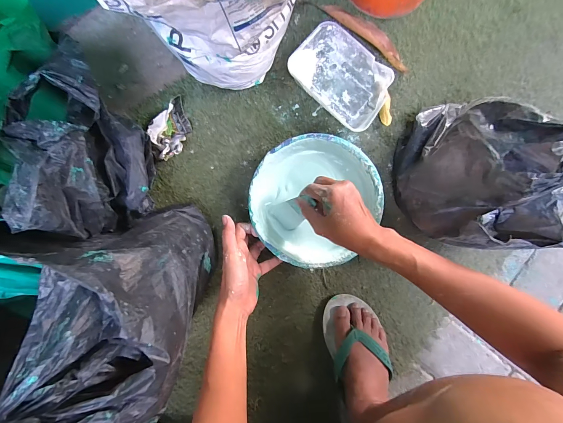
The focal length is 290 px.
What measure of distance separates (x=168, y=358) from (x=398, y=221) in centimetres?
41.9

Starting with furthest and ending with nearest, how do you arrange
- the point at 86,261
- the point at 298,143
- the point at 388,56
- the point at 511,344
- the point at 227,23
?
the point at 388,56
the point at 298,143
the point at 227,23
the point at 511,344
the point at 86,261

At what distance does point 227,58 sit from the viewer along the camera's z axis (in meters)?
0.408

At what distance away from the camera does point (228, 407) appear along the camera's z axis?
1.040ft

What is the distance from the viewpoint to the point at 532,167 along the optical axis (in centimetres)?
42.7

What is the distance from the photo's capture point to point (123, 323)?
0.808 ft

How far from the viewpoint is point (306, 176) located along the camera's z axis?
462 millimetres

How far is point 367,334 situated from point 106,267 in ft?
1.315

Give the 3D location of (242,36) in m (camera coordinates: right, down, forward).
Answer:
(-0.051, -0.225, 0.367)

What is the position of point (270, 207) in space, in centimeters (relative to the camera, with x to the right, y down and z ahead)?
(-1.7, -0.7, 46.4)

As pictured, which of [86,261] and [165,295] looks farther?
[165,295]

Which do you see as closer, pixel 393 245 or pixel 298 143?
pixel 393 245

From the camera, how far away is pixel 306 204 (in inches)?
15.50

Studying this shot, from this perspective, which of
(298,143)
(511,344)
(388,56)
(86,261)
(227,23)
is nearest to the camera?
(86,261)

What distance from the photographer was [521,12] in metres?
0.534

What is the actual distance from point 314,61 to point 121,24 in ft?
1.077

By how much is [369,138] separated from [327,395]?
1.514ft

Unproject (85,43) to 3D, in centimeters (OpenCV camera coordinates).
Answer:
(-32.2, -27.6, 47.0)

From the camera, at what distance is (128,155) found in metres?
0.358

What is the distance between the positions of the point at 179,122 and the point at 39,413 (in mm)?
392

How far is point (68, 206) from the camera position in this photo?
298 millimetres

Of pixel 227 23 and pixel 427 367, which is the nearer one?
pixel 227 23

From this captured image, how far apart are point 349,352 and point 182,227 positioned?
32.8cm
